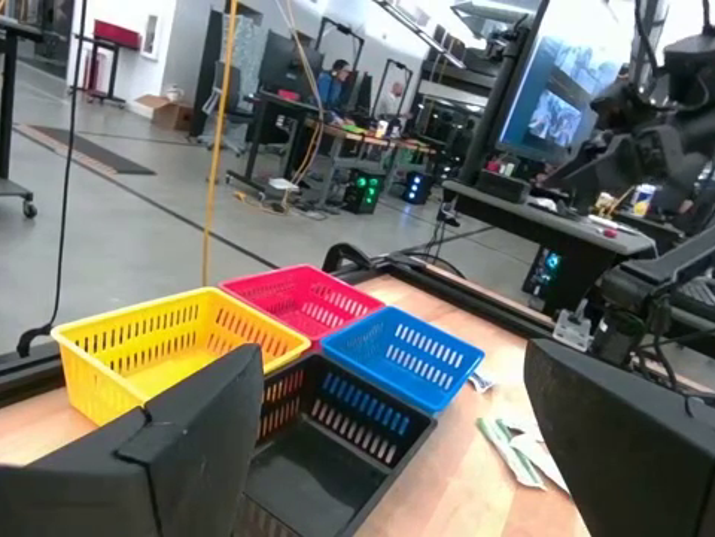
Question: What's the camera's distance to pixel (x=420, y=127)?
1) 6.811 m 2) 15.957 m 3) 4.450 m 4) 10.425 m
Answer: 3

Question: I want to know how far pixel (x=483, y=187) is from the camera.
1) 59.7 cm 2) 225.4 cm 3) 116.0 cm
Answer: 3

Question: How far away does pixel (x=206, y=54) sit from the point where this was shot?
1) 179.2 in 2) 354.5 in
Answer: 1

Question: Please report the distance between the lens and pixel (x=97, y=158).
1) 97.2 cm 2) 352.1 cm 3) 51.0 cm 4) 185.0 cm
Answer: 2

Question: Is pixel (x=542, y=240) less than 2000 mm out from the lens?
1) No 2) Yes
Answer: 2

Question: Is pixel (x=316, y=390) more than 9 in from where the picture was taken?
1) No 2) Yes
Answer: 2

